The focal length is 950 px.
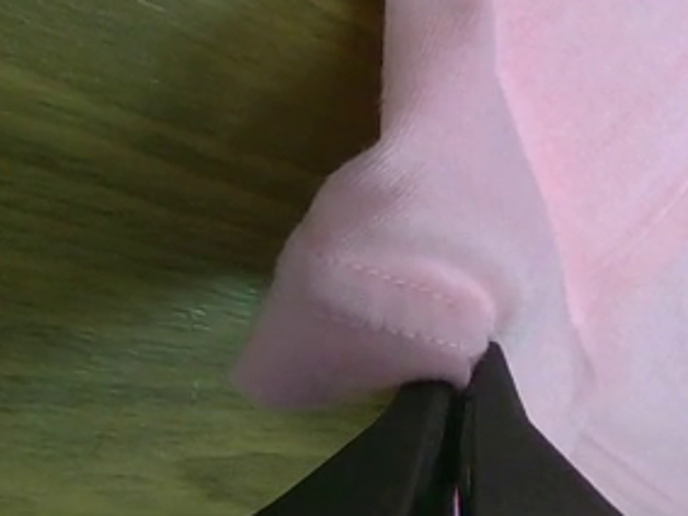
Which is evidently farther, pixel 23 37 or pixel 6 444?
pixel 6 444

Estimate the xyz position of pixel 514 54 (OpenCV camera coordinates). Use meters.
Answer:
(0.027, -0.033, 0.150)

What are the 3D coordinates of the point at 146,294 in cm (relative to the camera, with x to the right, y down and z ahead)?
(-2.8, 0.5, 14.6)

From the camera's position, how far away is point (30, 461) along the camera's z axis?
0.15 meters

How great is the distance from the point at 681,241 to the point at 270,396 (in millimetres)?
96

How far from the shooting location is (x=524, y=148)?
16.1 centimetres

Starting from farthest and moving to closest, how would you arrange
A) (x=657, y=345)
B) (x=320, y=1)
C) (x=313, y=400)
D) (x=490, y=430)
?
(x=657, y=345) → (x=313, y=400) → (x=320, y=1) → (x=490, y=430)

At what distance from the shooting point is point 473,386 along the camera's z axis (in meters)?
0.12

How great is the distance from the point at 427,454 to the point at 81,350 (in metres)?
0.07

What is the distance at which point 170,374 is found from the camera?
6.14 inches

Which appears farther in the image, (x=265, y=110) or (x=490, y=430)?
(x=265, y=110)

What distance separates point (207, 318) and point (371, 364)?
0.03 m

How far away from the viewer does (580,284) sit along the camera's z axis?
7.36 inches

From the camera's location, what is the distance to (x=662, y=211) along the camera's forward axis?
7.36 inches

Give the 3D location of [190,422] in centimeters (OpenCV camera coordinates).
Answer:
(-2.5, 2.7, 16.3)

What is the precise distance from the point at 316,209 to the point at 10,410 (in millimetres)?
53

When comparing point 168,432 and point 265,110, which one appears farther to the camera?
point 168,432

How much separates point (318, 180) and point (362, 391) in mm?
33

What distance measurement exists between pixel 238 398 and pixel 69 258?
41 mm

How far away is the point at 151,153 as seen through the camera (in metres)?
0.13

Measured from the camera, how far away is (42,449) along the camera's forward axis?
0.503 feet

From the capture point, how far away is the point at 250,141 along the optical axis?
0.14 m

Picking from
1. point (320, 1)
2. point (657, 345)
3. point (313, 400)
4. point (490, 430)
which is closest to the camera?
point (490, 430)
